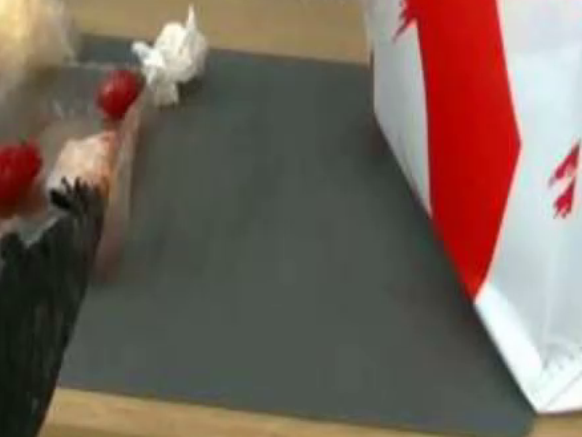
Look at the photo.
**Question:** Compute the depth of the spot at pixel (173, 72) in camera coordinates. No need to be exact.
**Answer:** 51 cm.

**Question:** What's the depth to the spot at pixel (447, 130)? No need to be exact.
**Answer:** 29 cm.

**Question:** How far away from the viewer does the spot at pixel (307, 31) sit? No need to be exact.
**Answer:** 70 cm.

**Question:** i need the depth for the spot at pixel (443, 182)
No need to be exact.
**Answer:** 30 cm.

**Question:** Camera-to-spot at pixel (153, 355) range? No need to be exact.
**Answer:** 29 cm.

**Question:** How much distance separates the camera from the spot at pixel (154, 142)? No need to be exact.
**Answer:** 46 cm.

